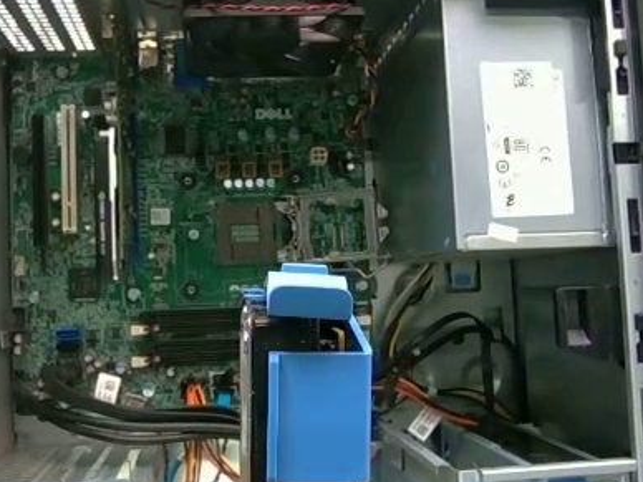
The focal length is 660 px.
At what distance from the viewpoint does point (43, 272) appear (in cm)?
42.2

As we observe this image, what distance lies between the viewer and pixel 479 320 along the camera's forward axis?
0.482 meters

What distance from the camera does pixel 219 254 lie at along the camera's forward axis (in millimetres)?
442

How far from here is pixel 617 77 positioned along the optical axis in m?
0.339

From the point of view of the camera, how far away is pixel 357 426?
0.398 ft

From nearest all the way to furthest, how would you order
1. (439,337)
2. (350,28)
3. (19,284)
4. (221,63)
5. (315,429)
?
(315,429) < (350,28) < (221,63) < (19,284) < (439,337)

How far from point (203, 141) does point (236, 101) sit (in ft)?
0.120

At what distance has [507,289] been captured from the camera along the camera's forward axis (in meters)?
0.487

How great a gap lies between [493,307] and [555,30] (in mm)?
207

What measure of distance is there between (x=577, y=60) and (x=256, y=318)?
0.928 ft

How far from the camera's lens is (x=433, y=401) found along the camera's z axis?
0.417 m

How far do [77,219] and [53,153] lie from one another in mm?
51

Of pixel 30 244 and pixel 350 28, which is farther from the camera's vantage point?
pixel 30 244

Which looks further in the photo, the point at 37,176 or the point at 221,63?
the point at 37,176

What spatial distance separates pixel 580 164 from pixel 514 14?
8.3cm

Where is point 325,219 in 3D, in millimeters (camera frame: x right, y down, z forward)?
(2, -15, 459)

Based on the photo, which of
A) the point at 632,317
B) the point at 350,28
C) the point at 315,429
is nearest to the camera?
the point at 315,429

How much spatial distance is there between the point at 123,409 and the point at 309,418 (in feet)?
0.882

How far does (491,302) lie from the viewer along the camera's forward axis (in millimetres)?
485

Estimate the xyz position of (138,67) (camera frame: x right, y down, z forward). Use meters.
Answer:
(-0.127, -0.120, 0.445)

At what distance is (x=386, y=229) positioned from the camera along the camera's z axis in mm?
437

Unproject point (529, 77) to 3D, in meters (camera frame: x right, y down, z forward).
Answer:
(0.104, -0.082, 0.342)
